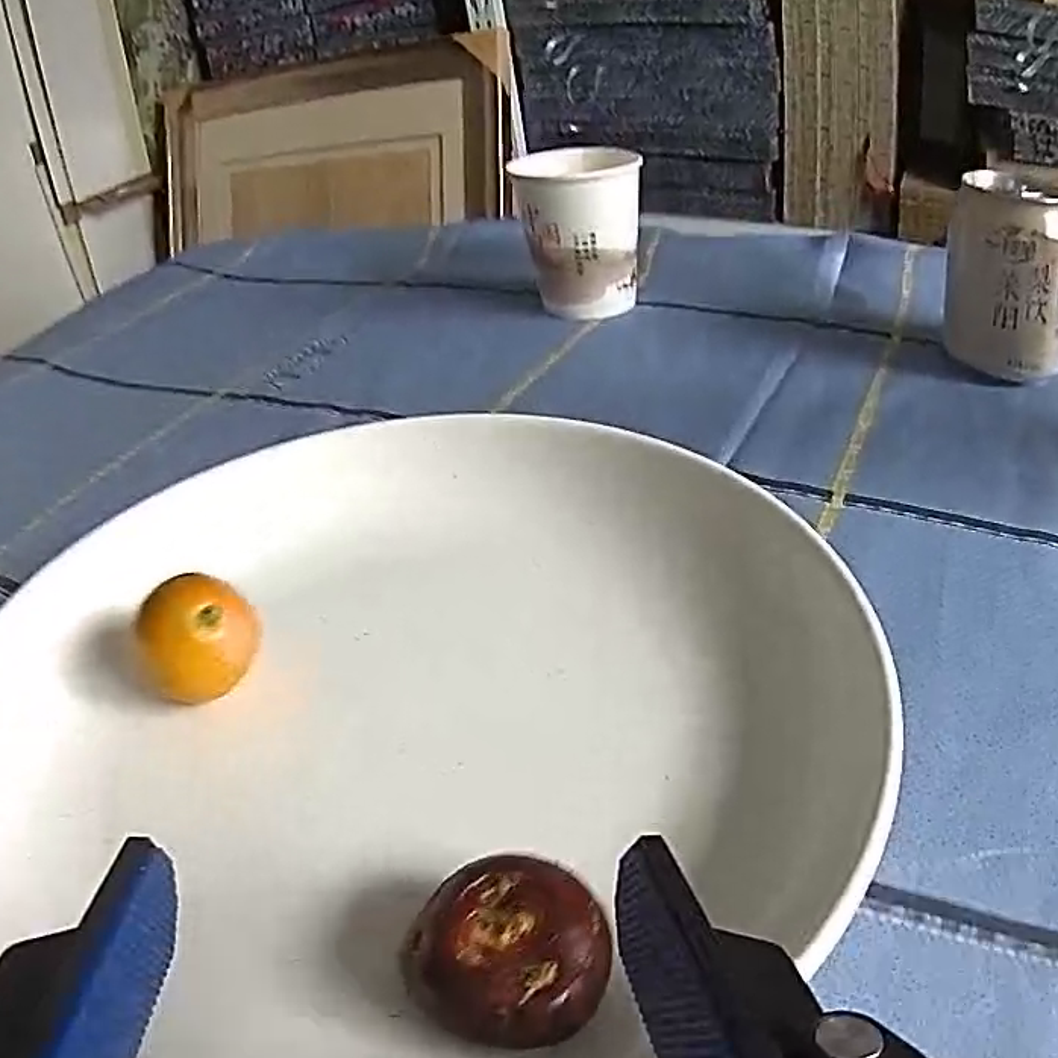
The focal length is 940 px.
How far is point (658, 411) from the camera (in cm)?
38.5
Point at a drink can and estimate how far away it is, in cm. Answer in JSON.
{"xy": [1013, 278], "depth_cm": 32.7}
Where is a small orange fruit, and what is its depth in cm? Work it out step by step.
Pixel: (194, 638)
Opposite edges: (169, 580), (226, 694)
Apparent size = sqrt((226 - 169)^2 + (694 - 580)^2) = 127 px
True size: about 3.7 cm
Distance from the camera = focal length * true size / apparent size = 940 * 3.7 / 127 = 27.4 cm
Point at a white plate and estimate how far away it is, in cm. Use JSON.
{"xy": [547, 528], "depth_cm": 30.2}
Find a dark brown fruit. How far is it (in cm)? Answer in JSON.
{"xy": [513, 952], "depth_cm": 16.9}
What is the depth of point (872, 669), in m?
0.201
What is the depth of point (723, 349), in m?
0.422
